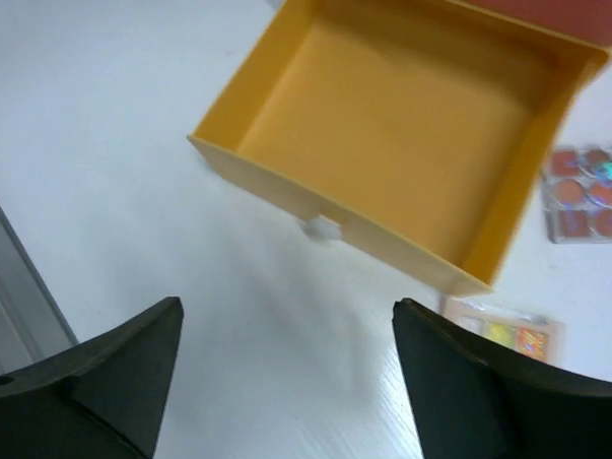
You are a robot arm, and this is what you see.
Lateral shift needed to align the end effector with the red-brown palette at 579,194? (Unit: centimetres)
right: 19.2 cm
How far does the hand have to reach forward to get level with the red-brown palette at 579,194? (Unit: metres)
approximately 0.115 m
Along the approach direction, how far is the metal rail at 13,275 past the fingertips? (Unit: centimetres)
approximately 9.3 cm
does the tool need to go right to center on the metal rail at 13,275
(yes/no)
no
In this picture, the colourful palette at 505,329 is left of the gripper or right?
right
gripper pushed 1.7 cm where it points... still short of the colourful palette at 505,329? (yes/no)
yes
